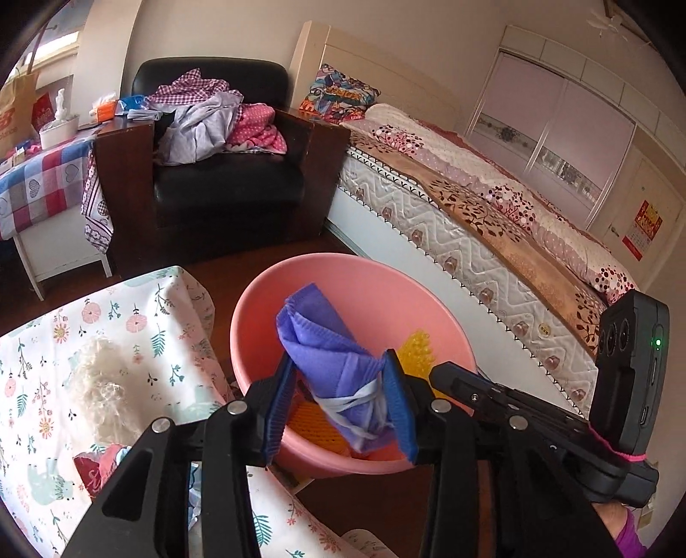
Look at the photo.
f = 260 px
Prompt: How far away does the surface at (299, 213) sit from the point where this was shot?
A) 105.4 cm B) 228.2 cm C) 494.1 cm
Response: A

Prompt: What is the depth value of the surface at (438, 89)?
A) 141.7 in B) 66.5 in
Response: B

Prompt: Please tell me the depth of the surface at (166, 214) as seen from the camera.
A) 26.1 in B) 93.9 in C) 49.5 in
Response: A

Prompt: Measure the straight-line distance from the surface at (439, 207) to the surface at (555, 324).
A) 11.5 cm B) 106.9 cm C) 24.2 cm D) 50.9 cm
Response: D

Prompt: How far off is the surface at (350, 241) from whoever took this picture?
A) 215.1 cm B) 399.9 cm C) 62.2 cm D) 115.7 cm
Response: D

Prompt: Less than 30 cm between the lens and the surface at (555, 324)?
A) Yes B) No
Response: B

